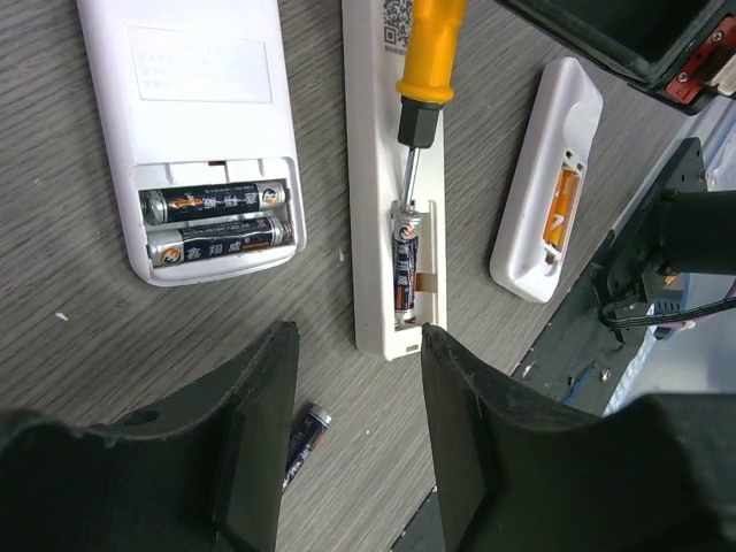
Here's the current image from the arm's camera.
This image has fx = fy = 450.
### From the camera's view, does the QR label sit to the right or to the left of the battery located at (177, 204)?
Right.

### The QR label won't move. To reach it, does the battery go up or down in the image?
Up.

